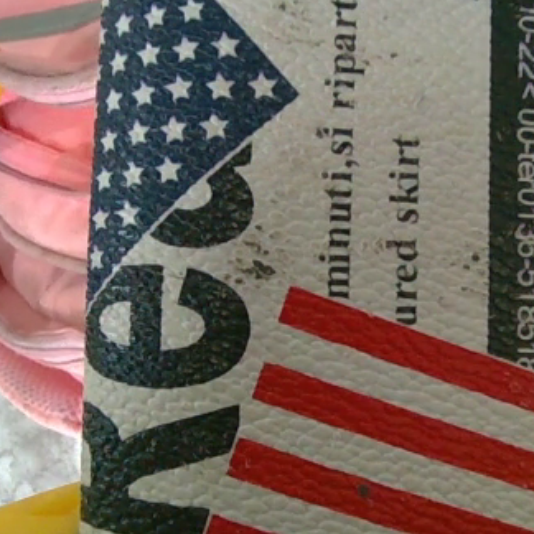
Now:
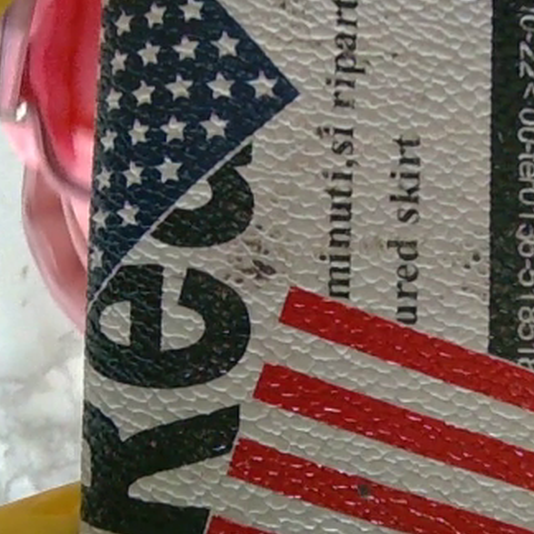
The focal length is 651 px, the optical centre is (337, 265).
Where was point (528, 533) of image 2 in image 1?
moved
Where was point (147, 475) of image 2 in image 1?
moved
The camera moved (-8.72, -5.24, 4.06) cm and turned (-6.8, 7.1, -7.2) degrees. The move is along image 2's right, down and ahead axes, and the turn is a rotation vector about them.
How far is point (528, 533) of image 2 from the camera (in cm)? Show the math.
Match in image 1: it moved, so can't triangulate
Depth ≈ 6.4 cm
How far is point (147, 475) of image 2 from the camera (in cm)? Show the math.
Match in image 1: it moved, so can't triangulate
Depth ≈ 6.3 cm
